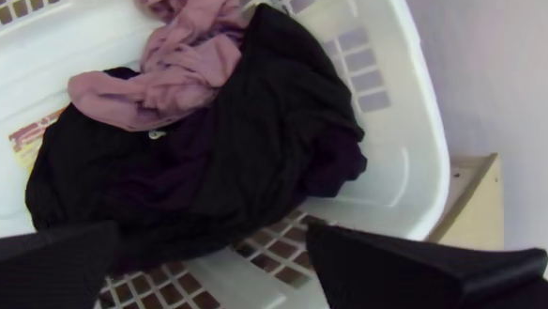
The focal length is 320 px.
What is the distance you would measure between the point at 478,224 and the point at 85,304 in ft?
1.241

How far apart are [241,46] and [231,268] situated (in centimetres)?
22.2

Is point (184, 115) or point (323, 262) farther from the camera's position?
point (184, 115)

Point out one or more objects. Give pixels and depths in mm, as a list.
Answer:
- basket (433, 115): 270 mm

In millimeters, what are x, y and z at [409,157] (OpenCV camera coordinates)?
(132, 3, 295)

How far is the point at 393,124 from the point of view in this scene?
0.297 metres

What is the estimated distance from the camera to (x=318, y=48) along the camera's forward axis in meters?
0.309

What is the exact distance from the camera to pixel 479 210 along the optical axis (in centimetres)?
31.3

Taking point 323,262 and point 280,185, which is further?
point 280,185

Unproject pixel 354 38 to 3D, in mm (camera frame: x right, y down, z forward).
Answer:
(80, -108, 289)

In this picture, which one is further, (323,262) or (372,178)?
(372,178)

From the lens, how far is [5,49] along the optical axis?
272 millimetres

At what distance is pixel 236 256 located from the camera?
287 millimetres

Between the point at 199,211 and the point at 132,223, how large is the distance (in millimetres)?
58

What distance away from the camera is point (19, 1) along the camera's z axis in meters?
0.237

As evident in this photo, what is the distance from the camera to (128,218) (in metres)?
0.245

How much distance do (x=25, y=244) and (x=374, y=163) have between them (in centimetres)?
31.0

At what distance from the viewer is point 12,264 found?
4.5 centimetres
